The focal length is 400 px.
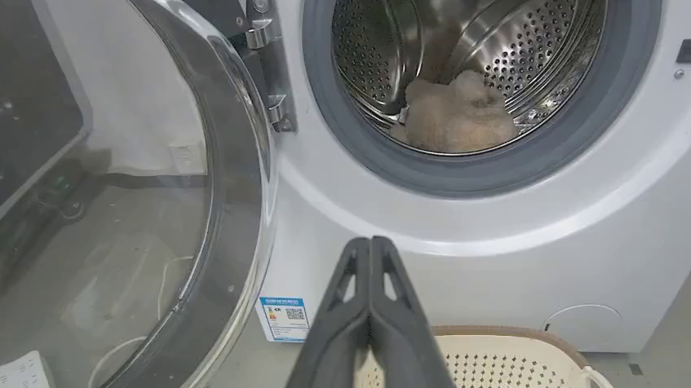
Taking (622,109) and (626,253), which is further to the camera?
(626,253)

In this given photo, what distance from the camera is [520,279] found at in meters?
0.514

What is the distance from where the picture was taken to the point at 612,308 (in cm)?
52.1

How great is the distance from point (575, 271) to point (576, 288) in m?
0.033

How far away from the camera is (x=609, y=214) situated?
441mm

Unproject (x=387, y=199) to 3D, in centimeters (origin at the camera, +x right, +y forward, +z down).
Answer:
(5.3, 49.9, 0.8)

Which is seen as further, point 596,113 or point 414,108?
point 414,108

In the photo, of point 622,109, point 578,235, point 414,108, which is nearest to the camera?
point 622,109

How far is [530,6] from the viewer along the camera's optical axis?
0.679m

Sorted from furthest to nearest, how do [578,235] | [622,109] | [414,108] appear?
[414,108] → [578,235] → [622,109]

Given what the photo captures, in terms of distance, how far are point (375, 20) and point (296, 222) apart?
43.2cm

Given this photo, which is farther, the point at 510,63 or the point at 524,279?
the point at 510,63

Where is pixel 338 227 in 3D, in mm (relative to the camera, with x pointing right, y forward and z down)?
(-8, 510, 44)

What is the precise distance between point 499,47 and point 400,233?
0.430 meters

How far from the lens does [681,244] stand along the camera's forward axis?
447 mm

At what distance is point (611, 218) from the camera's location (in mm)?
443

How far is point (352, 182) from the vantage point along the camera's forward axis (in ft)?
1.619

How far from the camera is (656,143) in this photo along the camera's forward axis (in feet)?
1.333

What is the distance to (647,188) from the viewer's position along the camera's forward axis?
416mm

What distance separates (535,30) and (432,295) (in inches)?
19.72

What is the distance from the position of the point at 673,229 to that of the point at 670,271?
0.241 feet

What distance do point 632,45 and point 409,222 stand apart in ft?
0.986

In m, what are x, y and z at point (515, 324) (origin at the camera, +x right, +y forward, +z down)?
(0.254, 0.564, 0.196)
